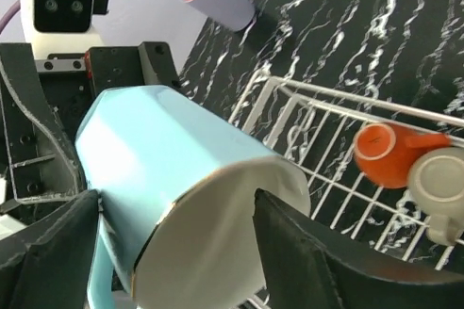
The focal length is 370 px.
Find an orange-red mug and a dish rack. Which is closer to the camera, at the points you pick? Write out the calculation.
Orange-red mug: pixel (388, 148), depth: about 33.9 cm
Dish rack: pixel (308, 121), depth: about 52.9 cm
Comparison: 33.9 < 52.9
Answer: orange-red mug
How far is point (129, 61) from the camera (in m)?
0.277
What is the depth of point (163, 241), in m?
0.129
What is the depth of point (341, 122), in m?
0.461
